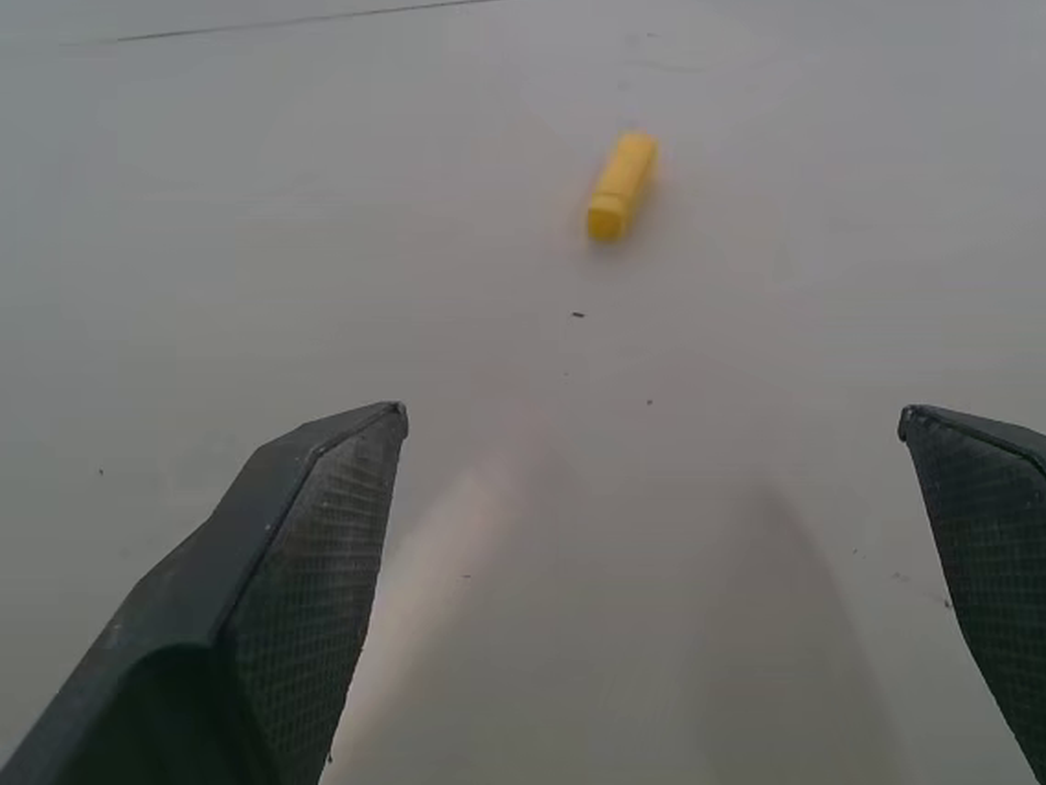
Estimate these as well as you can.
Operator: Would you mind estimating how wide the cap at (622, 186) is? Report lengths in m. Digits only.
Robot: 0.010
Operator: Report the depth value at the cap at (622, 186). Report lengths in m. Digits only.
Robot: 0.168
